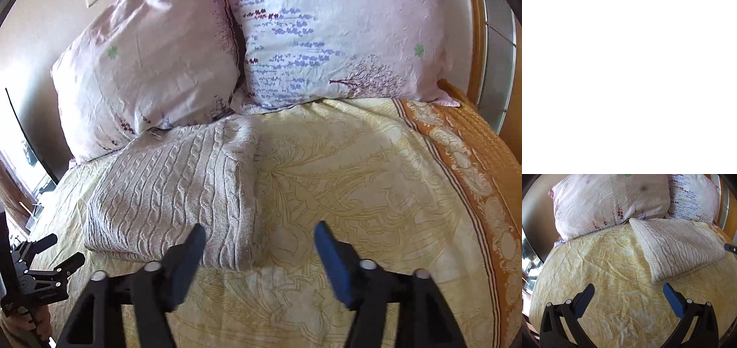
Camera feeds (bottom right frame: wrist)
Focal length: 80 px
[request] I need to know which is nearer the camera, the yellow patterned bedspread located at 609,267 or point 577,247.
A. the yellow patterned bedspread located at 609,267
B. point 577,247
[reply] A
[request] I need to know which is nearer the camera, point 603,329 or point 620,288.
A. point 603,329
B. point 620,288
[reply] A
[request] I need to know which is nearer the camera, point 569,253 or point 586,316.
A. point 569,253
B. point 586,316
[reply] B
